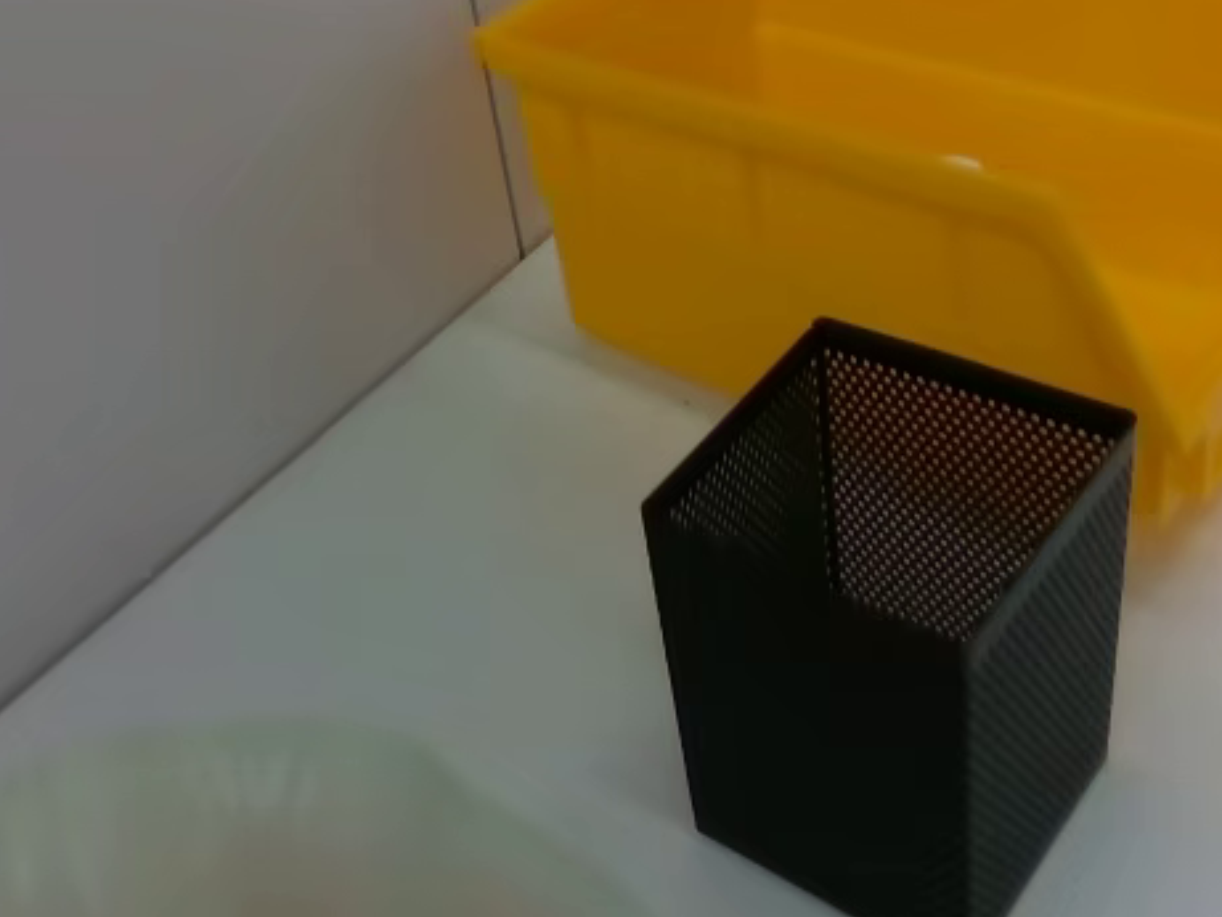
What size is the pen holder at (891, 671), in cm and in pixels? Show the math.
Actual span ~ 12.6 cm
Edge pixels: (795, 883), (958, 359)
Span in the image = sqrt((958 - 795)**2 + (883 - 359)**2) = 549 px
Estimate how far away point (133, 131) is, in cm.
43.9
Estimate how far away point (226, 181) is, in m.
0.470
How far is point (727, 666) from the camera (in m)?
0.338
